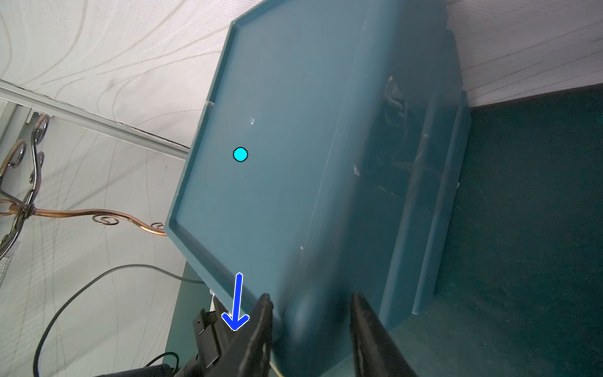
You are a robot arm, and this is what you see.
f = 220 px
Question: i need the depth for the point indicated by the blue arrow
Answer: Around 22.1 centimetres.

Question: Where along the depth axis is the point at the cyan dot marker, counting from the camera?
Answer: It's 15.4 centimetres away.

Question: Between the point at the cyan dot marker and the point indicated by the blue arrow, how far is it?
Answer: I get 16.8 centimetres.

